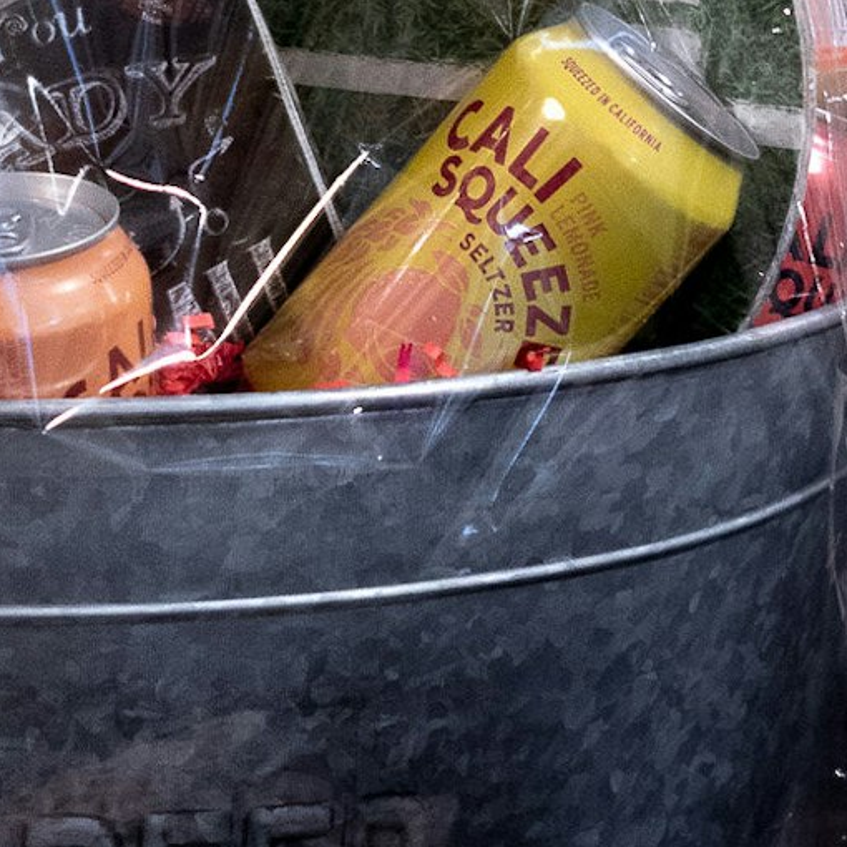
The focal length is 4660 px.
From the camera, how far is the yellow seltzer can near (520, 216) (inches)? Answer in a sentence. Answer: Along the camera's viewing axis, the yellow seltzer can near (520, 216) is 41.2 inches out.
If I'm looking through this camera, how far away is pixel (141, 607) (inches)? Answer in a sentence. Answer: The image puts pixel (141, 607) at a depth of 39.4 inches.
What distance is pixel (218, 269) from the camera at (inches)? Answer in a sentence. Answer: The estimated depth of pixel (218, 269) from the camera is 42.9 inches.
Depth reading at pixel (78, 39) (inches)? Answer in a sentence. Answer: The image puts pixel (78, 39) at a depth of 43.2 inches.
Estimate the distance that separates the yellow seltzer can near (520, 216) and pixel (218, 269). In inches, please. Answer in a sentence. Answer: Measured in 3D, the distance from the yellow seltzer can near (520, 216) to pixel (218, 269) is 3.1 inches.
